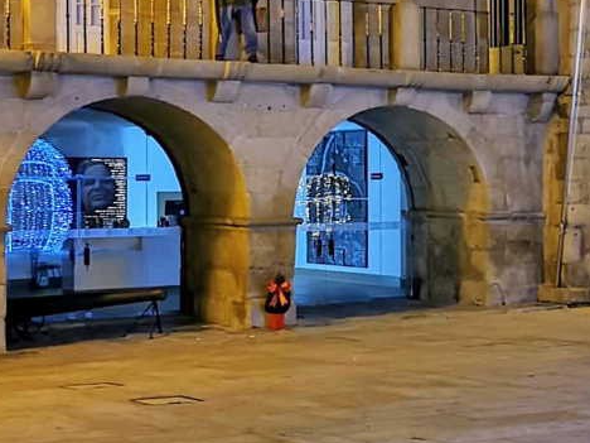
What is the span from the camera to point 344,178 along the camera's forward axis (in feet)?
71.0

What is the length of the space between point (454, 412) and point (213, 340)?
566cm

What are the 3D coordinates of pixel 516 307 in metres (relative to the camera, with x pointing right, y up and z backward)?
(2.86, -1.11, -17.29)

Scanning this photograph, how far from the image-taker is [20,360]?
43.6 feet

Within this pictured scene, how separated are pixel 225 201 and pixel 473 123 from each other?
3463 mm

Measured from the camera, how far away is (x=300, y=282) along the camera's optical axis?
2186cm

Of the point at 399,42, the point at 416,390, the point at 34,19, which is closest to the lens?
the point at 416,390

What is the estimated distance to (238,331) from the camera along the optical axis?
50.0ft

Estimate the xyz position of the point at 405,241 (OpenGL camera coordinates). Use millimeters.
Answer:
(1591, -289, -19237)

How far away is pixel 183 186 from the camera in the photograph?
16.6 m

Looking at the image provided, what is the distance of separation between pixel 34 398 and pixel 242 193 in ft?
17.9

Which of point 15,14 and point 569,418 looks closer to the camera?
point 569,418

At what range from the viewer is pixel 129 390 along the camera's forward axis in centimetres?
1054

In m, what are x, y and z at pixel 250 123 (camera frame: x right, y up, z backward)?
(-0.51, 1.12, -15.09)

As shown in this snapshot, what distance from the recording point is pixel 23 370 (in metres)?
12.4

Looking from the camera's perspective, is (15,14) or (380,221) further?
(380,221)

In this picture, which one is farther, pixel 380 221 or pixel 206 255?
pixel 380 221

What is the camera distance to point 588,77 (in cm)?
1755

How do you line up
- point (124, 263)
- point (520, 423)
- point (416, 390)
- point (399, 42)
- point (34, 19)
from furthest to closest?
point (124, 263), point (399, 42), point (34, 19), point (416, 390), point (520, 423)

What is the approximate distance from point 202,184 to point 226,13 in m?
2.45

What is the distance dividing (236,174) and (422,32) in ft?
12.6

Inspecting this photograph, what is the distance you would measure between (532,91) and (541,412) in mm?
8466

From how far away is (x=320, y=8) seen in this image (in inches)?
655
